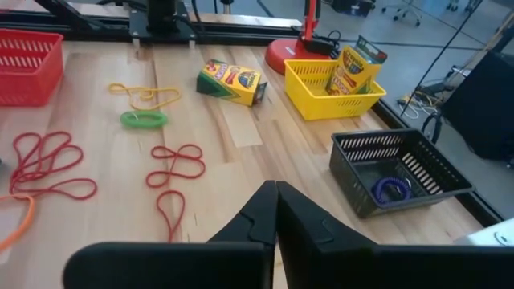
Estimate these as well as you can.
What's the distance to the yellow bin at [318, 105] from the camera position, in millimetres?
409 mm
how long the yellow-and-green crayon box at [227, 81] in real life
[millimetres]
113 mm
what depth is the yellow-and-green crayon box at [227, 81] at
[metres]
0.429 m
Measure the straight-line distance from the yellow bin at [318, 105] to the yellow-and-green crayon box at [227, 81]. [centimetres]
15.2 cm
